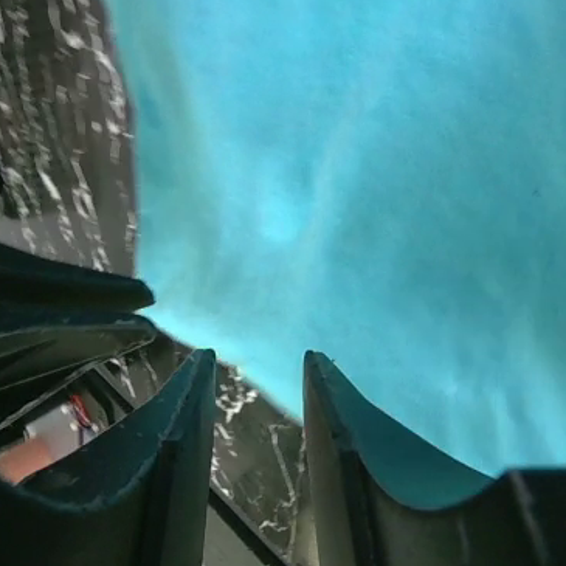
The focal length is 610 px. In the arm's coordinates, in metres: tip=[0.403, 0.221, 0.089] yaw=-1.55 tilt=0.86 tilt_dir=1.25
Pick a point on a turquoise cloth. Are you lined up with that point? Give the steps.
Turquoise cloth: pixel (442, 131)
Going straight down, the gripper lands at: (407, 263)
Offset right in the picture ≈ 0.004 m
Offset up in the picture ≈ 0.042 m
Picture right, in the arm's axes = (cos(yaw), sin(yaw)) = (cos(-1.55), sin(-1.55)) = (0.021, -1.000)
Picture up, in the arm's axes = (-sin(yaw), cos(yaw)) = (1.000, 0.021)
Move = offset right * picture right + offset up * picture up = 0.004 * (0.021, -1.000) + 0.042 * (1.000, 0.021) = (0.042, -0.003) m
New position = tip + move = (0.403, 0.221) + (0.042, -0.003) = (0.445, 0.218) m
Length of the move = sqrt(0.042^2 + (-0.003)^2) = 0.042 m
Lined up (within 0.02 m)? 0.042 >= 0.02, so no
